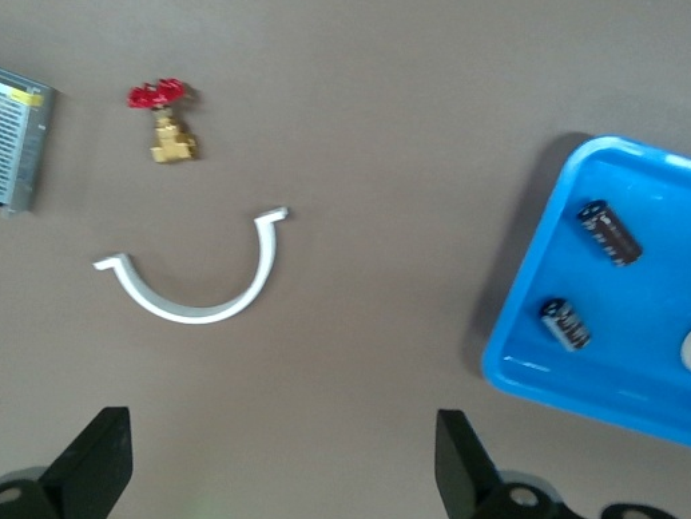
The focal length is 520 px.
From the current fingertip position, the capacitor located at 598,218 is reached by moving twenty-seven centimetres to the right, six centimetres up and thirty-one centimetres forward.
